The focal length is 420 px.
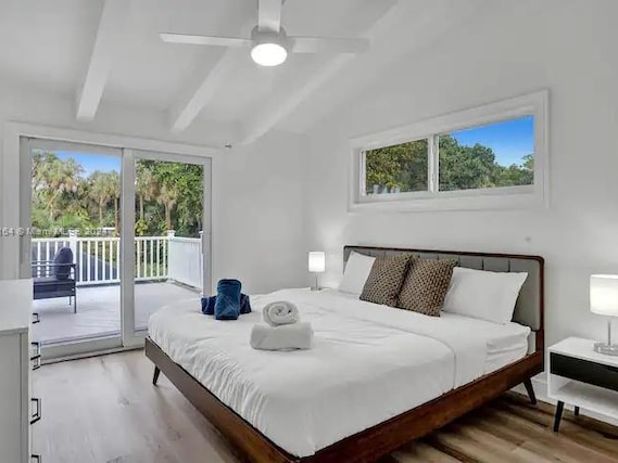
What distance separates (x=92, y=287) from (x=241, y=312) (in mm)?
2041

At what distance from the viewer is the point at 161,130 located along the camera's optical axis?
4458 millimetres

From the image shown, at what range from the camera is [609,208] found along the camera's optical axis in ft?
9.23

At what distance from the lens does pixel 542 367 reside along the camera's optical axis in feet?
10.1

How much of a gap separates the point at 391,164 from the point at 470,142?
93 centimetres

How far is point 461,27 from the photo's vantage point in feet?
12.0

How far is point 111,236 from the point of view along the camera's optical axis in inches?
167

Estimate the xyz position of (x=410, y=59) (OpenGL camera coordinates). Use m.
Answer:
(0.99, 1.69, -4.10)

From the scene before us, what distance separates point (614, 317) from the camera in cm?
271

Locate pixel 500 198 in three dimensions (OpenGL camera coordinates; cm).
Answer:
(157, 27, -345)

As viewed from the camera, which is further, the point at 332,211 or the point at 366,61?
the point at 332,211

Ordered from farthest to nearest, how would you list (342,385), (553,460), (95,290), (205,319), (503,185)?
(95,290)
(503,185)
(205,319)
(553,460)
(342,385)

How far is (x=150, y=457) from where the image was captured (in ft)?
7.49

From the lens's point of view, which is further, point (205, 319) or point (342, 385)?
point (205, 319)

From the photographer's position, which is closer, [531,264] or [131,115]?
[531,264]

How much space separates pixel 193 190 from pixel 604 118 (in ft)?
12.6

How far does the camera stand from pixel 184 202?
467 centimetres

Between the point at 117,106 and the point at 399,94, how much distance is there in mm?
2844

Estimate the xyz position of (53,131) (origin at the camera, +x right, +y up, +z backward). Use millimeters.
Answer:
(-2353, 921, -3840)

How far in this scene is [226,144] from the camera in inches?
192

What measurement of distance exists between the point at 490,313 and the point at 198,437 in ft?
7.14

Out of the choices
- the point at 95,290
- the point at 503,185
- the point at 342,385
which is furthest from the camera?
the point at 95,290

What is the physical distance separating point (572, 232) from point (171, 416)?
10.0ft
